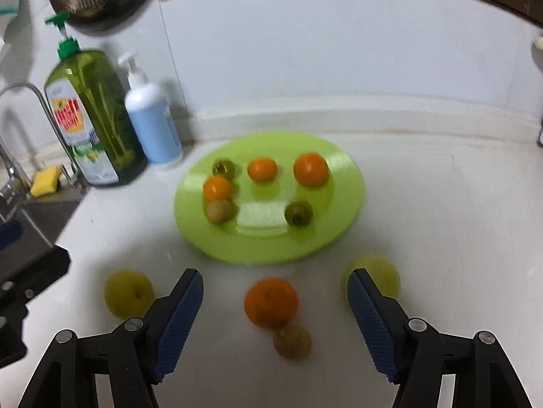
**The gripper's maximum opening is 8 cm. Is the orange at pixel (270,304) narrow enough to go between the fingers? Return a boolean.**
true

**The orange at pixel (270,304) is where the green plate at pixel (258,235) needs to go. Does it have to move closer to the camera or farther from the camera?**
closer

**The direction from the orange at pixel (270,304) to the green plate at pixel (258,235) in the image: down or up?**
up

